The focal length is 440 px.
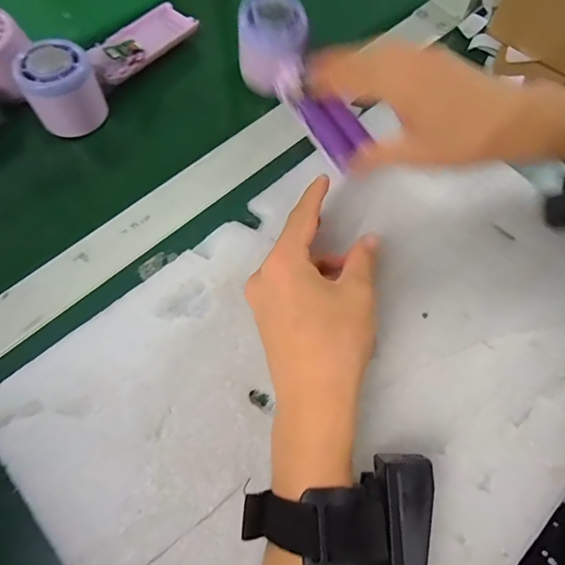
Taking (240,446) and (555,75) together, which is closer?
(240,446)

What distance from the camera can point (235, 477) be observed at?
0.855ft

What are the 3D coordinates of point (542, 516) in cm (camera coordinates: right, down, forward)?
(15.1, 13.6, 25.3)

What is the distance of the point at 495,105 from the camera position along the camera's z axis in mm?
270

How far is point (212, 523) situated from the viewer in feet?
0.819

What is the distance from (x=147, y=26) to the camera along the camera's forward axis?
414 millimetres

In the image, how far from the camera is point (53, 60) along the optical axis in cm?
33.7

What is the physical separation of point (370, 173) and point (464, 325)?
13.0 cm

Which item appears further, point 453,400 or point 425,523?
point 453,400

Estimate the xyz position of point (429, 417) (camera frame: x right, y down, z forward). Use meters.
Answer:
(0.093, 0.085, 0.274)

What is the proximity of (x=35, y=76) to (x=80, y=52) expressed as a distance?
1.65 inches

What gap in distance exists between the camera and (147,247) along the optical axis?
1.090ft

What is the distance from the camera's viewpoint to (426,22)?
42.5cm

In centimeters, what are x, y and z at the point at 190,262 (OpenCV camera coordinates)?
(-6.7, -1.5, 31.6)

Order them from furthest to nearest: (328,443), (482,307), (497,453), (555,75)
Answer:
(555,75) → (482,307) → (497,453) → (328,443)

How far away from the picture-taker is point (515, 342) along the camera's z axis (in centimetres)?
29.2

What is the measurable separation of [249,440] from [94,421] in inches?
3.78

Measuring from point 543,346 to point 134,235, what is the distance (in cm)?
30.2

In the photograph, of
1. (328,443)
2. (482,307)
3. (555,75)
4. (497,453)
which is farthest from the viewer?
(555,75)

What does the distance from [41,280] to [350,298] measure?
0.747 feet

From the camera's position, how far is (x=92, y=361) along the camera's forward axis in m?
0.285

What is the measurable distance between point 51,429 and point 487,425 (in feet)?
0.884

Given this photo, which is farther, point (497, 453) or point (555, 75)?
point (555, 75)
